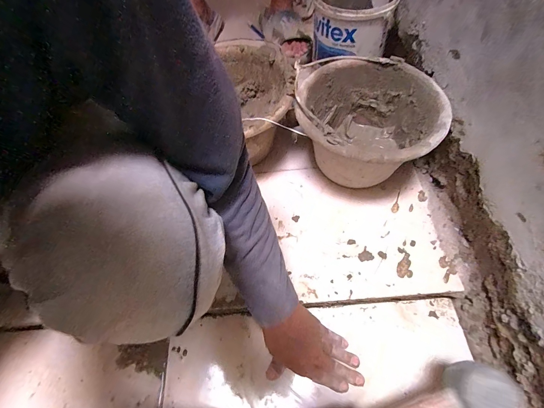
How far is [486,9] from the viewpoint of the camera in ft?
1.257

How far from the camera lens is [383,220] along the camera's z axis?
0.536 m

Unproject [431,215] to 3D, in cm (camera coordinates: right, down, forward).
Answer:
(30.5, 2.3, 53.4)

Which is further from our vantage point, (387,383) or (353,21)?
(353,21)

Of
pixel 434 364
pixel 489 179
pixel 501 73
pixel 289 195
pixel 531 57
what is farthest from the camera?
pixel 289 195

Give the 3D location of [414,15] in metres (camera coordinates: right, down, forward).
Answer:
(0.294, -0.387, 0.575)

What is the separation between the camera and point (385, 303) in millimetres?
502

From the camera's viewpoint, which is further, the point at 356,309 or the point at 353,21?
the point at 353,21

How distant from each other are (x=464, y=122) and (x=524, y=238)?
19.7 centimetres

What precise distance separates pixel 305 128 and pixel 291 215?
0.579ft

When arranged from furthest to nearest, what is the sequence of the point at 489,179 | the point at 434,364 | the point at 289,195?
the point at 289,195 → the point at 434,364 → the point at 489,179

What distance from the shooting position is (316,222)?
542mm

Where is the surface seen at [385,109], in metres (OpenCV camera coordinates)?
(0.238, -0.196, 0.582)

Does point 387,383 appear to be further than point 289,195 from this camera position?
No

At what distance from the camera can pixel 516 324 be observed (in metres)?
0.384

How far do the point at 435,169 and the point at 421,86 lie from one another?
0.175 m

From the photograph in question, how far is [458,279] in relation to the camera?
47.3 centimetres

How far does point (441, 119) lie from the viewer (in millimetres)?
454

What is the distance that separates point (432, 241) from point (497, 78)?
272mm

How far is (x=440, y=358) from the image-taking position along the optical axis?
451mm

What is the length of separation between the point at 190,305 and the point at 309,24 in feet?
3.499

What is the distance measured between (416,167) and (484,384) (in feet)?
1.352

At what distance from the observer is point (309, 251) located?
512 mm
